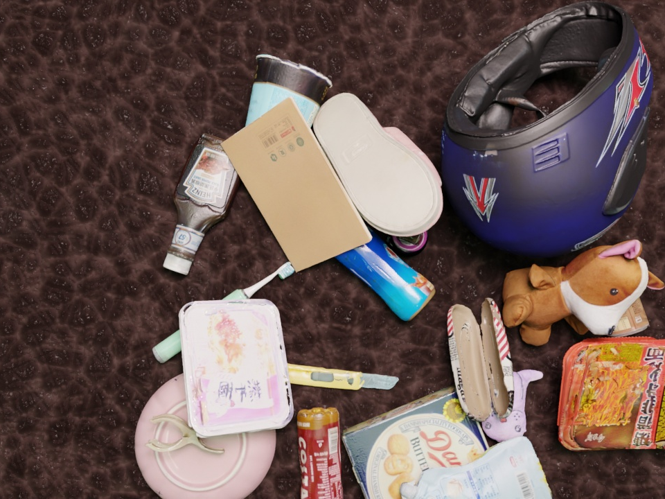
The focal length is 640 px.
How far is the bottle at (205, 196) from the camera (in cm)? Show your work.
Endpoints: (222, 139), (170, 270)
Physical size ≈ 19.7 cm
Apparent size = √((222 − 170)² + (270 − 139)²) = 141 px
Distance = focal length × physical size ÷ apparent size = 640 × 19.7 ÷ 141 = 89.4 cm
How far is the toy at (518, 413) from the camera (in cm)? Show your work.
Endpoints: (539, 371), (495, 440)
Physical size ≈ 11.3 cm
Apparent size = √((539 − 495)² + (440 − 371)²) = 82 px
Distance = focal length × physical size ÷ apparent size = 640 × 11.3 ÷ 82 = 88.2 cm
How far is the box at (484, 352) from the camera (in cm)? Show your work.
Endpoints: (484, 300), (504, 419)
Physical size ≈ 16.3 cm
Apparent size = √((504 − 484)² + (419 − 300)²) = 121 px
Distance = focal length × physical size ÷ apparent size = 640 × 16.3 ÷ 121 = 86.2 cm
